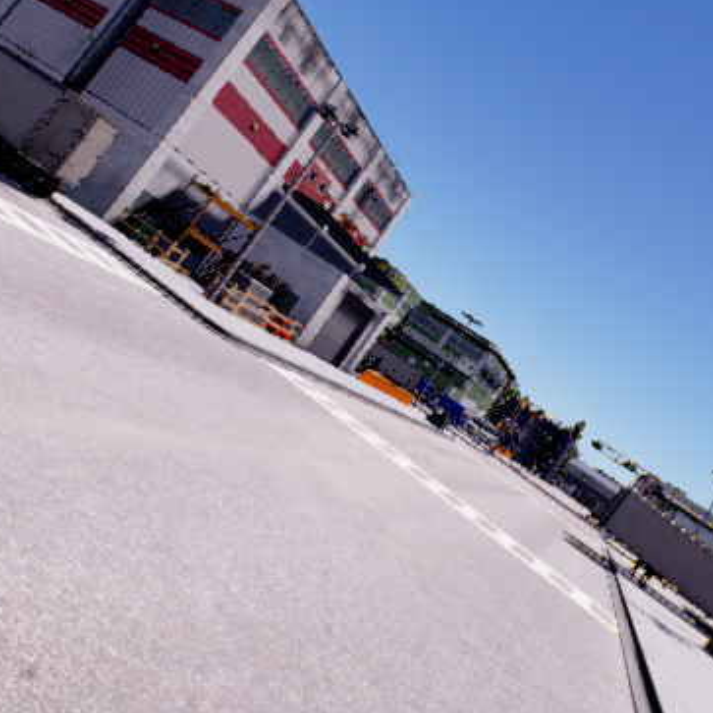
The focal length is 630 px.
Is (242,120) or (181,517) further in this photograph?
(242,120)

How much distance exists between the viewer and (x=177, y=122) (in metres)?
30.6

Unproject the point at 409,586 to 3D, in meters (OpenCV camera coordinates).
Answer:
(0.85, 3.40, 9.82)

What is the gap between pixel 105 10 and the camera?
34477 mm

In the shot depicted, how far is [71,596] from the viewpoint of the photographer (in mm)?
4766

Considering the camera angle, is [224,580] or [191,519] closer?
[224,580]

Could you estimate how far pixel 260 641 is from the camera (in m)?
5.77

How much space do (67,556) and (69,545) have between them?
6.7 inches

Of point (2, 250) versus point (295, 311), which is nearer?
point (2, 250)

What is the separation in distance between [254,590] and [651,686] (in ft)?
34.8

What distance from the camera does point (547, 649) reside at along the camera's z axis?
11.5m

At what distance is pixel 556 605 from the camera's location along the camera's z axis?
15.9m

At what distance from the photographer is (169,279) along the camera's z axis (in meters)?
25.6

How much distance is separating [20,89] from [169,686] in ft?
80.1

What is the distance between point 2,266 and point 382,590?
8.88 metres

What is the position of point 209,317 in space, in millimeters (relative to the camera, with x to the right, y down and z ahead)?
(-4983, -1469, 22222)

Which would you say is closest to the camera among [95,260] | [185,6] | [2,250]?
[2,250]

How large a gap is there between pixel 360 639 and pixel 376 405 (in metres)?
29.5

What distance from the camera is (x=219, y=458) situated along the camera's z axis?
9654 mm

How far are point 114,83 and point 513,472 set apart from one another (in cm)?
6175

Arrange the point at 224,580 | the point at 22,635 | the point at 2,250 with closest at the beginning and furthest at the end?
the point at 22,635, the point at 224,580, the point at 2,250

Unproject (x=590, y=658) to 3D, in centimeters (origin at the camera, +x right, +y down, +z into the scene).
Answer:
(475, 600, 1294)

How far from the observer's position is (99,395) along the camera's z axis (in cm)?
887
